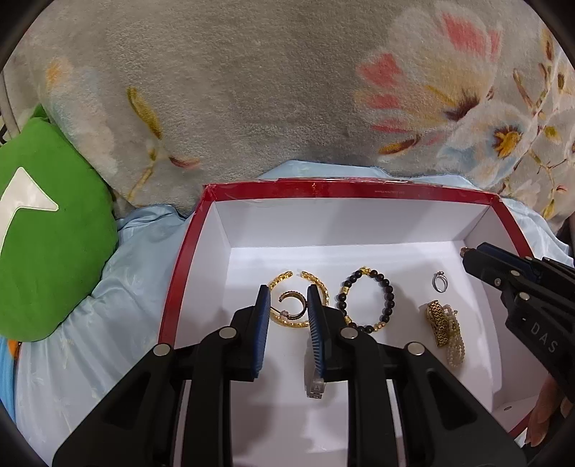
front-most of the spot at column 204, row 61, the spot at column 341, row 113: The spot at column 204, row 61.
depth to the spot at column 396, row 327: 7.1 inches.
the spot at column 431, row 232 depth: 8.8 inches.
sensor-to-spot at column 215, row 347 distance: 2.6 inches.
the spot at column 157, row 283 depth value: 7.7 inches.
depth at the spot at column 273, row 323: 7.5 inches.
the spot at column 431, row 232–the spot at column 157, row 283 distance: 12.3 inches.
Euclidean the spot at column 273, row 323–the spot at column 204, row 61: 9.7 inches.
